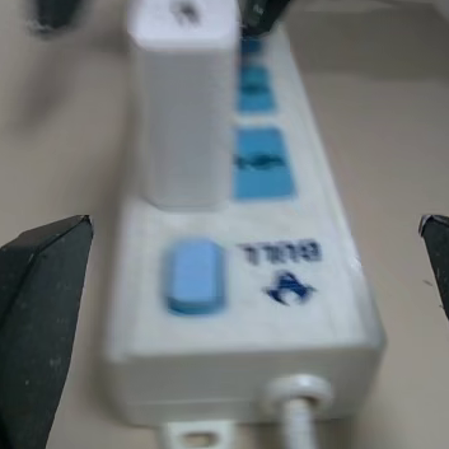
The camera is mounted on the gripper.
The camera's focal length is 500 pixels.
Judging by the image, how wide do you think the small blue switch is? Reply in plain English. It measures about 1.4 cm.
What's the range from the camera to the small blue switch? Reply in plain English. It's roughly 11.2 cm from the lens.
